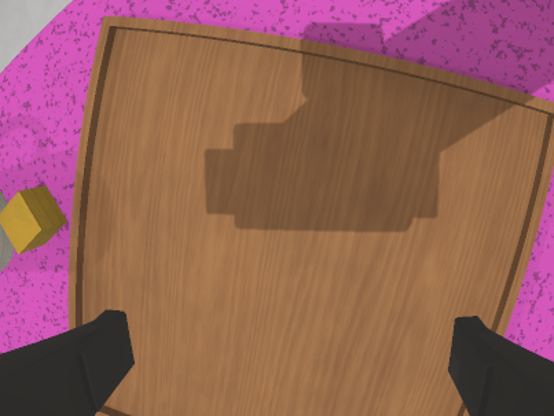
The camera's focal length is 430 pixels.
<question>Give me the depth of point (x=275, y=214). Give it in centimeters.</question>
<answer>27.3 cm.</answer>
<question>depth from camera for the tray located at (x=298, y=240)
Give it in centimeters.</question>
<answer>27.3 cm.</answer>
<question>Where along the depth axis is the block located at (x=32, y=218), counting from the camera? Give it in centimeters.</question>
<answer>27.0 cm.</answer>
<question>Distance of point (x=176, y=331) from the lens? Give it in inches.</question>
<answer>11.8 in.</answer>
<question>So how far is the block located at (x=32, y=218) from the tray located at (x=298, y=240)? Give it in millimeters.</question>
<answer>188 mm.</answer>
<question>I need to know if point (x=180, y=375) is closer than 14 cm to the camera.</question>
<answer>No.</answer>
